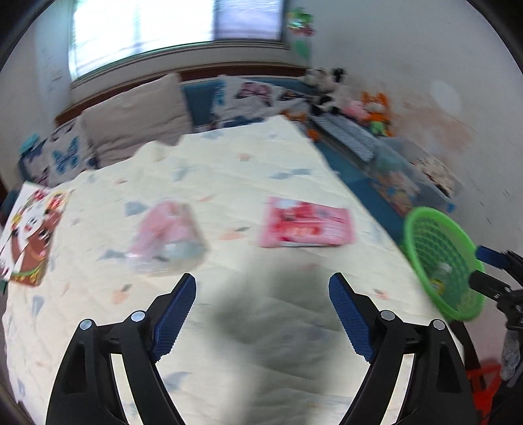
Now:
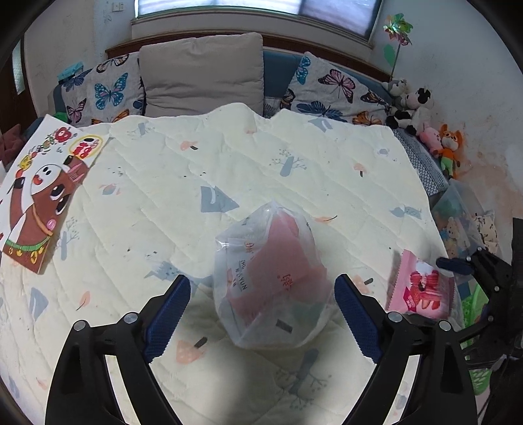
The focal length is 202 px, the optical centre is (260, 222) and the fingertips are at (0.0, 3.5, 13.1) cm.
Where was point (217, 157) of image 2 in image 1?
[138, 182]
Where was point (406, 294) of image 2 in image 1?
[270, 228]
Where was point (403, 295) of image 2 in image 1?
[269, 229]
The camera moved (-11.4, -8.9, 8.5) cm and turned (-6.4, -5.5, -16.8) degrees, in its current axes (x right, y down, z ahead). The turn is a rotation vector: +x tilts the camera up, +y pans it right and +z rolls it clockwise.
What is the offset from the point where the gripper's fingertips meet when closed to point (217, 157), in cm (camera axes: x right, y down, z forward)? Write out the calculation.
Same point in image 1: (138, 182)
Lens distortion: too large to triangulate
Depth by eye ≈ 26.0 cm
Right of the camera ≈ -5.8 cm
Down from the camera ≈ -8.9 cm
From the fingertips = (right, down, depth) − fingertips = (-5.8, -8.9, 26.0) − (0.0, 3.5, 13.1) = (-5.8, -12.4, 12.9) cm
Between the fingers? no
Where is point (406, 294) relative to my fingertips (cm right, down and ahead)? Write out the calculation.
Same point in image 1: (270, 228)
Lens distortion: too large to triangulate
Depth by eye ≈ 16.5 cm
Right of the camera ≈ 15.6 cm
Down from the camera ≈ 7.7 cm
From the fingertips = (right, down, depth) − fingertips = (15.6, 7.7, 16.5) − (0.0, 3.5, 13.1) = (15.6, 4.2, 3.4) cm
Between the fingers? no
